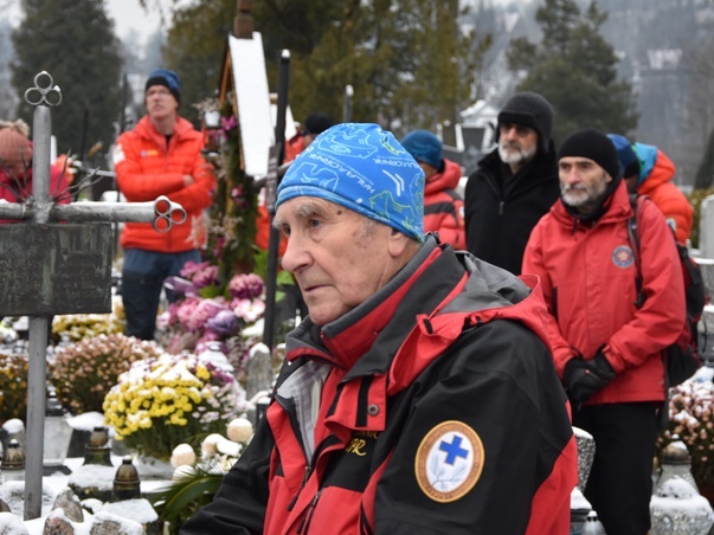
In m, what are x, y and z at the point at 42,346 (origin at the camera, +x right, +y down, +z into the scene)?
(-1.15, 0.29, 4.64)

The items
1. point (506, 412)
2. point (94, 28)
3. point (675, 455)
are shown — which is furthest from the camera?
point (94, 28)

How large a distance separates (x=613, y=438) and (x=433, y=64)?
19.6 meters

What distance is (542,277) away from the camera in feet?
17.7

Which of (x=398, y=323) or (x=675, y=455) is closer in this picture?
(x=398, y=323)

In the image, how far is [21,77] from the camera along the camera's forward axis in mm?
46565

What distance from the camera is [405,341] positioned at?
95.8 inches

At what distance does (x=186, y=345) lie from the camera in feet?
32.3

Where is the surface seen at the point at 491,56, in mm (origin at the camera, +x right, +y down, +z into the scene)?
(8360, -13090, 78832)

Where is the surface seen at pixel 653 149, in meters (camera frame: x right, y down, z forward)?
(1.94, -0.77, 8.32)

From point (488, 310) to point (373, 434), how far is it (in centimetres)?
33

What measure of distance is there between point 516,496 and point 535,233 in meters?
3.29

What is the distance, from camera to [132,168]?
365 inches

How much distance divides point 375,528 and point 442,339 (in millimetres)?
374

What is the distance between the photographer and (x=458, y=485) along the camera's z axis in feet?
7.44

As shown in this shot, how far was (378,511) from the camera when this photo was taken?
232 centimetres

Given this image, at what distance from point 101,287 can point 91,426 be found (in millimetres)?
2950

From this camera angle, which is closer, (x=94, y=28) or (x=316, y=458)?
(x=316, y=458)

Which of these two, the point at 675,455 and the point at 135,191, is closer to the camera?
the point at 675,455

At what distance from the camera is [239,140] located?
35.0 ft

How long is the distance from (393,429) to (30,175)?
23.7ft

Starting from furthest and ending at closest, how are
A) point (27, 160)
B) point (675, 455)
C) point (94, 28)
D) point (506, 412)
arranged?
point (94, 28) → point (27, 160) → point (675, 455) → point (506, 412)

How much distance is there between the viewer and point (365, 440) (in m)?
2.46
